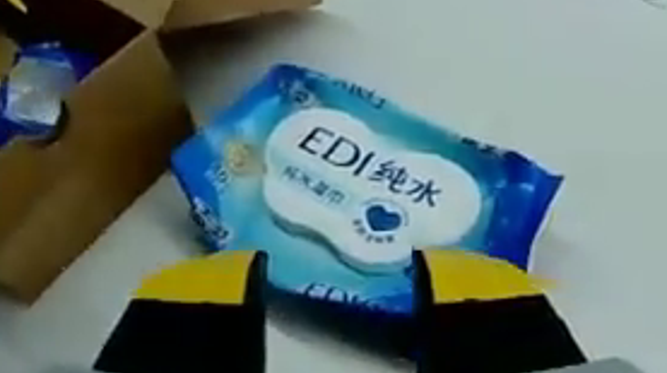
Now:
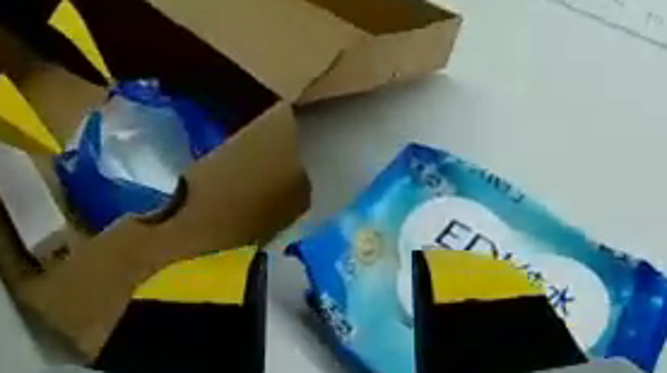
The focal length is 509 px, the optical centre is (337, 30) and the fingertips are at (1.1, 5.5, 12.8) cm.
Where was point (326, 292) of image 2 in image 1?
[198, 197]
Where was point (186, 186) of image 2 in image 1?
[67, 109]
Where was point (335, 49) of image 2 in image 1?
out of view
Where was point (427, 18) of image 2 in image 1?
out of view
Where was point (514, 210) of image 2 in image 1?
[376, 115]
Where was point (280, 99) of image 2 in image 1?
[145, 29]
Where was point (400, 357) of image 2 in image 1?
[271, 254]
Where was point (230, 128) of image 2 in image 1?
[103, 59]
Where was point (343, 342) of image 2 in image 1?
[219, 246]
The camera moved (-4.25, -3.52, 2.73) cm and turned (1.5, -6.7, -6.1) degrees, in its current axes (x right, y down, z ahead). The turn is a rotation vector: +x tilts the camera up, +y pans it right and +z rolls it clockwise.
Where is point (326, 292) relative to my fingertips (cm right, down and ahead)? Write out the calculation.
In image 1: (198, 197)
Lens distortion: too large to triangulate
Depth ≈ 20.2 cm
Right of the camera ≈ -0.5 cm
Down from the camera ≈ 11.5 cm
From the fingertips = (right, down, depth) − fingertips = (-0.5, 11.5, 20.2) − (1.1, 5.5, 12.8) = (-1.6, 6.0, 7.4) cm
Is that point where the fingertips would close? no
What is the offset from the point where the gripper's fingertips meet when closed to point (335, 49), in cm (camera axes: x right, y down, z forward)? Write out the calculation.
In image 1: out of view, so can't triangulate
Depth ≈ 33.6 cm
Right of the camera = (x − centre x) × depth / focal length = (335 − 337) × 33.6 / 509 = -0.1 cm
Down from the camera = (y − centre y) × depth / focal length = (49 − 30) × 33.6 / 509 = 1.3 cm
From the fingertips = (right, down, depth) − fingertips = (-0.1, 1.3, 33.6) − (1.1, 5.5, 12.8) = (-1.2, -4.2, 20.8) cm
Is that point where the fingertips would close? no
